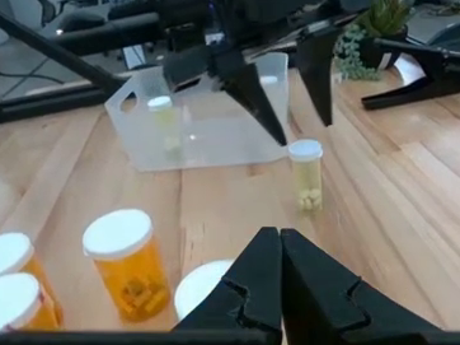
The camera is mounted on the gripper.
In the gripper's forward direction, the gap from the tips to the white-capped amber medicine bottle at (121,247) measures 12 cm.
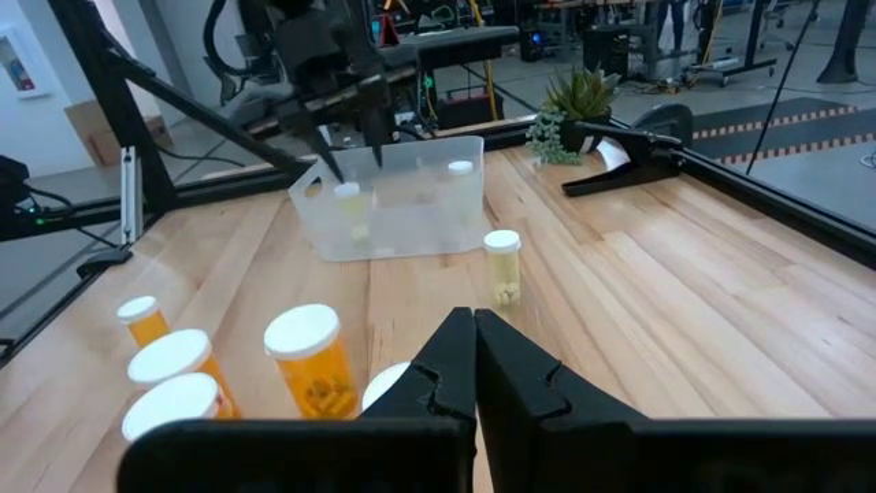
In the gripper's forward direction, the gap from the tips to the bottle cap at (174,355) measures 13 cm.
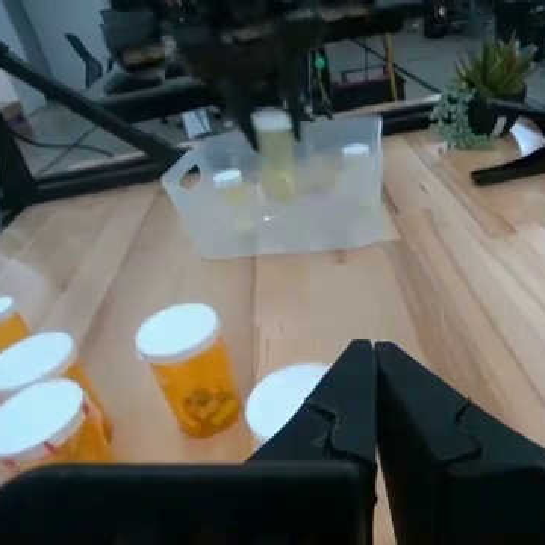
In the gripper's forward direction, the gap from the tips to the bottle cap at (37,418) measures 9 cm.
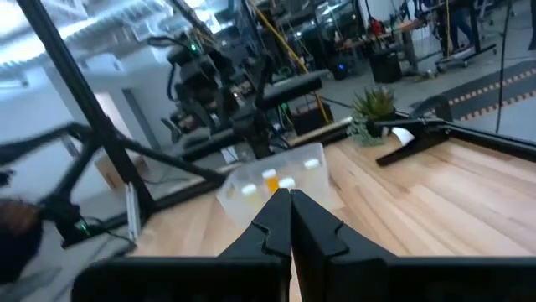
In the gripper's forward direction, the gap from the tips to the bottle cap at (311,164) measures 36 cm.
